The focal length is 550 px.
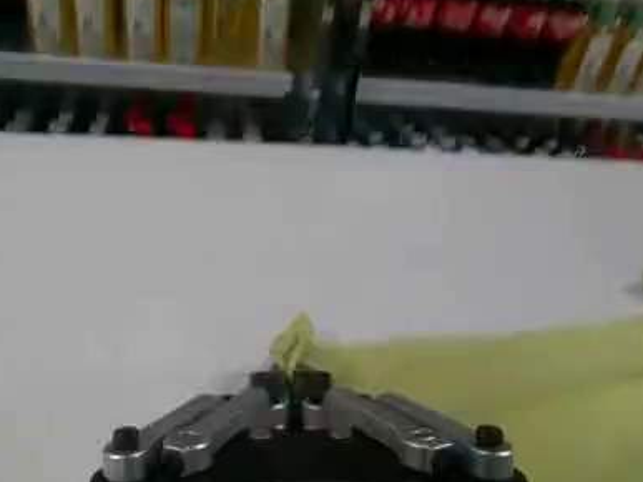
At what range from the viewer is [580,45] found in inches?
43.24

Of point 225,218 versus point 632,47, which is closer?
point 225,218

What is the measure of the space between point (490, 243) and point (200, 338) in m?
0.22

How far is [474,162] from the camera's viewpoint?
51.2 centimetres

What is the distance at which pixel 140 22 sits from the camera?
0.86 m

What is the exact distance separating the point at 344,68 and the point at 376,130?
0.35 m

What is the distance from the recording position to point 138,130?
0.95m

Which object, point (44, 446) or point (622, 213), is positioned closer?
point (44, 446)

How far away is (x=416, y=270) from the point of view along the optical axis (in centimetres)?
33.7

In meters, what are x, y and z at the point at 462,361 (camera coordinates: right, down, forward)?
(0.067, 0.058, 0.272)

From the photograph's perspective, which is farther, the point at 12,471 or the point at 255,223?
the point at 255,223

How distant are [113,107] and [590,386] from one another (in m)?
1.02

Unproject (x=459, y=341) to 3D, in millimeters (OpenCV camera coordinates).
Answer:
(68, 51, 285)

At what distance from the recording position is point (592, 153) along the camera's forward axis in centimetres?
127.7

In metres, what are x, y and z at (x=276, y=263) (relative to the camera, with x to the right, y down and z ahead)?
(-0.027, 0.013, 0.315)

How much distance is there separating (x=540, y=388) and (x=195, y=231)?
20.2cm

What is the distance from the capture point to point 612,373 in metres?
0.29

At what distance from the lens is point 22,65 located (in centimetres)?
81.3

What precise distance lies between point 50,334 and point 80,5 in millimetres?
770

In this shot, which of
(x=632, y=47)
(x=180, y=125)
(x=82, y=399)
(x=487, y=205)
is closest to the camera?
(x=82, y=399)

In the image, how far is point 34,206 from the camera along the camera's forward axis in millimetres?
319

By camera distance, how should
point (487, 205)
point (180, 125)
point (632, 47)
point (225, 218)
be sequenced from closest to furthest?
point (225, 218) < point (487, 205) < point (180, 125) < point (632, 47)

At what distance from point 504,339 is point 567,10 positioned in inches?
37.87
